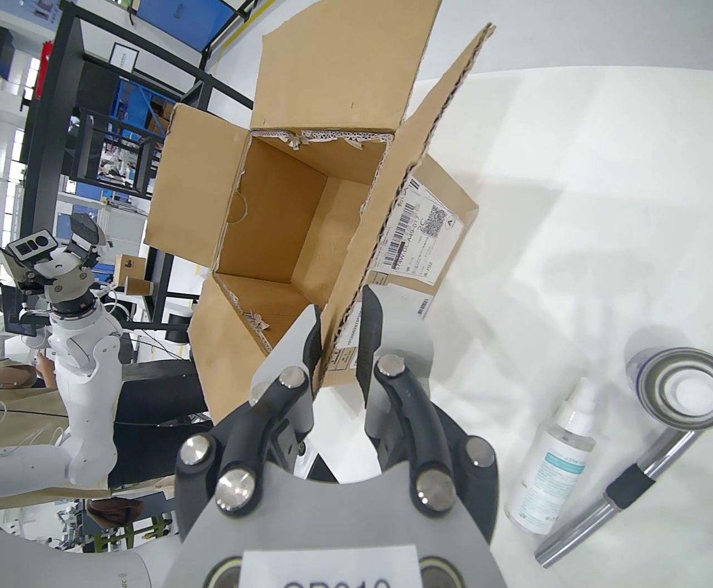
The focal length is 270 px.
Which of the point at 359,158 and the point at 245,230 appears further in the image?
the point at 245,230

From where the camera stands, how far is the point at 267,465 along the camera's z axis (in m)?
0.063

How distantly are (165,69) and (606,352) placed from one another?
15.651 ft

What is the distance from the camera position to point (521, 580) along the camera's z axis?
234 millimetres

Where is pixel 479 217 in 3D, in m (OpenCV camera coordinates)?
(0.149, -0.086, 0.306)

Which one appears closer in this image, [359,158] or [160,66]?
[359,158]

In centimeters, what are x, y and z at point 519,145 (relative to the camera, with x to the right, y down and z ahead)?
(18.5, -16.0, 28.0)

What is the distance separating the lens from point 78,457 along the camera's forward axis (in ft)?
1.615

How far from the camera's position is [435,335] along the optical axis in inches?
13.04

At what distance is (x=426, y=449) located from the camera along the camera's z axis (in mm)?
64

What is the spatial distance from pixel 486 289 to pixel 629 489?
0.196 m

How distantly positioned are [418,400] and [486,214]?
289 mm

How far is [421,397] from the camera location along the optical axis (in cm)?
7.6

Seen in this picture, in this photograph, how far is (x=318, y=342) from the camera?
0.110 meters

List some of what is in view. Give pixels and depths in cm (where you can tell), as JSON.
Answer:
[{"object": "small clear bottle", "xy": [554, 462]}, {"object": "metal tube", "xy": [613, 495], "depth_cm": 18.9}, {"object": "round metal can", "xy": [670, 388]}]

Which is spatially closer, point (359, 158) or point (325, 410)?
point (359, 158)

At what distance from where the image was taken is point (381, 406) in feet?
0.271

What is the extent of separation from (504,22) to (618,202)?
1.263 metres
